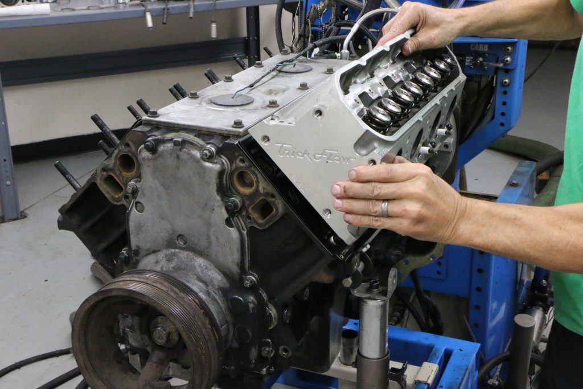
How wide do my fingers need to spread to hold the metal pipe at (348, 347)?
0.03 m
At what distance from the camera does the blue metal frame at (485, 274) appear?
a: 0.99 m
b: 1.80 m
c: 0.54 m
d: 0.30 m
b
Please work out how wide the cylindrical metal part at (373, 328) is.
0.04 m
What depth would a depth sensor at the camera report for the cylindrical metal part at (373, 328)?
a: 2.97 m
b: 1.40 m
b
